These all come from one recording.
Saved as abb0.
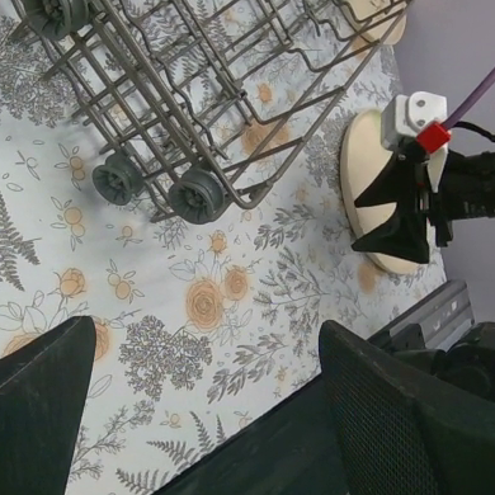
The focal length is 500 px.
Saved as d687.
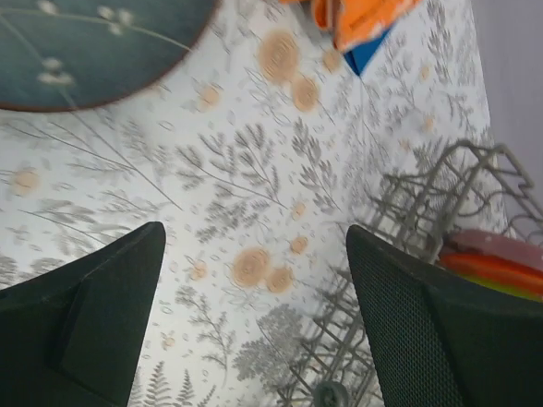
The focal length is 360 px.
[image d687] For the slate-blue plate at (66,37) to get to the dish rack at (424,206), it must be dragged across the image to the right.
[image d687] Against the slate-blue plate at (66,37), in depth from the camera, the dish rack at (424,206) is farther.
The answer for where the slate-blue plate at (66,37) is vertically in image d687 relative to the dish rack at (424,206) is up.
